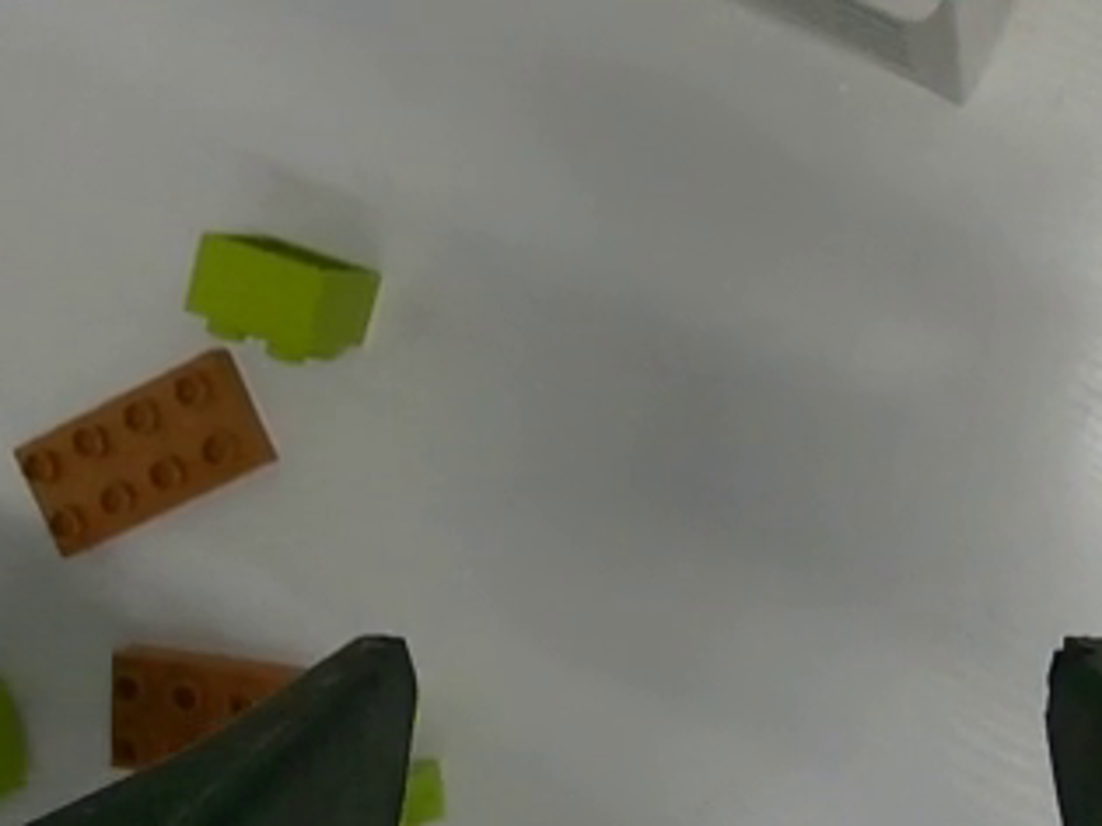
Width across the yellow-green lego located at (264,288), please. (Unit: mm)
23

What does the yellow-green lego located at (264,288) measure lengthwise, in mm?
41

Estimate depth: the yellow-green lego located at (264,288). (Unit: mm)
315

